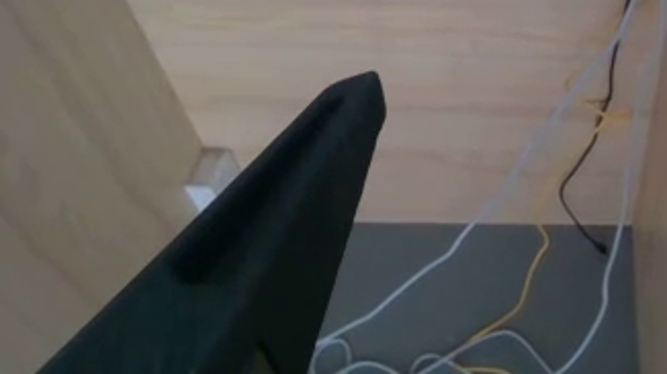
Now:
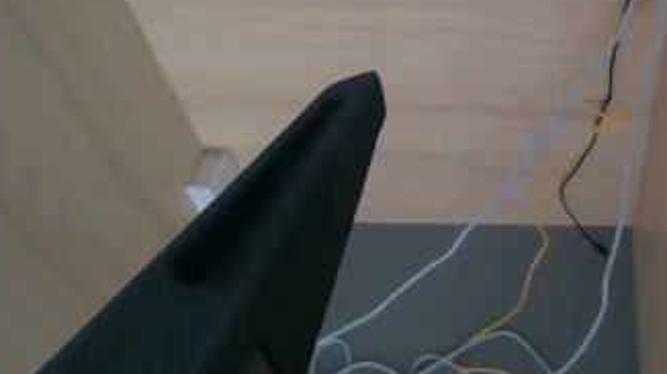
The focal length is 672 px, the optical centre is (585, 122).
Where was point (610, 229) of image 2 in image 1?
[611, 229]
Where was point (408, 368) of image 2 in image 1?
[408, 368]
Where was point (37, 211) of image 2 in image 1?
[37, 210]
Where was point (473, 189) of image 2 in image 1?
[473, 188]
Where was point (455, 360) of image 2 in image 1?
[455, 360]
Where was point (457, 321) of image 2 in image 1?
[457, 321]
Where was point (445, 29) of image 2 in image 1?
[445, 28]
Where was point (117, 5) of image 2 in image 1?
[117, 4]
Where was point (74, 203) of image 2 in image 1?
[74, 202]
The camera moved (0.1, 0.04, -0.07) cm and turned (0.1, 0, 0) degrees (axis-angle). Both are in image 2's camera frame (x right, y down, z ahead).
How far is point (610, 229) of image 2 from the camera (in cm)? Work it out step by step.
Same point in image 1: (611, 229)
Lens distortion: small
Corrected for the turn = (611, 229) rotated by (-0.1, 0, 0) degrees = (611, 230)
Parallax in x = 611 - 610 = 1 px, too small to triangulate
Depth ≈ 116.3 cm
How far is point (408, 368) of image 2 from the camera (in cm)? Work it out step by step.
Same point in image 1: (408, 368)
Lens distortion: small
Corrected for the turn = (408, 368) rotated by (-0.1, 0, 0) degrees = (408, 369)
Parallax in y = 369 - 368 = 1 px, too small to triangulate
Depth ≈ 101.7 cm
